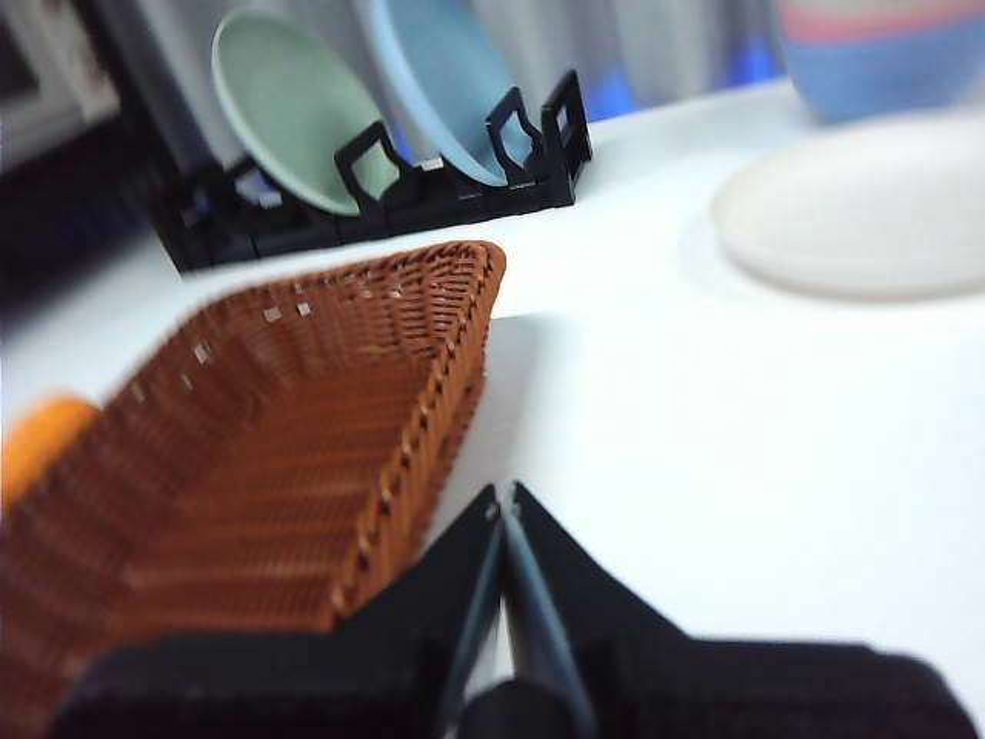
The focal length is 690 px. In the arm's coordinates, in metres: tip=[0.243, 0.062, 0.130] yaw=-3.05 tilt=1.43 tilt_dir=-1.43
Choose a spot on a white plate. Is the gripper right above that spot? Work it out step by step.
White plate: pixel (862, 202)
Going straight down, the gripper lands: below the image
Error right in the image ≈ 0.197 m
Error up in the image ≈ 0.309 m
Image right, in the arm's axes = (cos(yaw), sin(yaw)) = (cos(-3.05), sin(-3.05)) = (-0.996, -0.091)
Image up, in the arm's axes = (-sin(yaw), cos(yaw)) = (0.091, -0.996)
Move = error right × image right + error up × image up = 0.197 × (-0.996, -0.091) + 0.309 × (0.091, -0.996) = (-0.168, -0.326) m
New position = tip + move = (0.243, 0.062) + (-0.168, -0.326) = (0.075, -0.264) m
Length of the move = √((-0.168)² + (-0.326)²) = 0.367 m
Lined up (within 0.02 m)? 0.367 ≥ 0.02, so no
